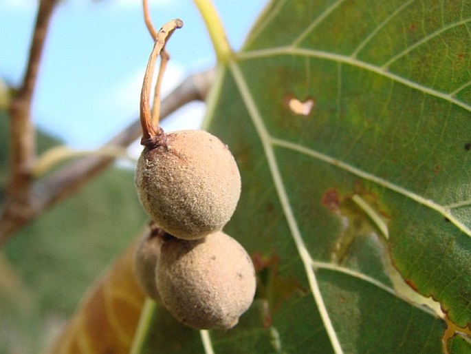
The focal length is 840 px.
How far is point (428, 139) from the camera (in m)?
0.082
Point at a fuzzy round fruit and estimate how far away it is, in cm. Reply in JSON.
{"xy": [188, 184], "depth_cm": 7.1}
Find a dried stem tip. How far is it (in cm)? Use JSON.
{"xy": [148, 76], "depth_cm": 6.8}
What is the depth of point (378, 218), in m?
0.087
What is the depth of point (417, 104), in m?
0.084
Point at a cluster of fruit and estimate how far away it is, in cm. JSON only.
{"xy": [190, 222], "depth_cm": 7.1}
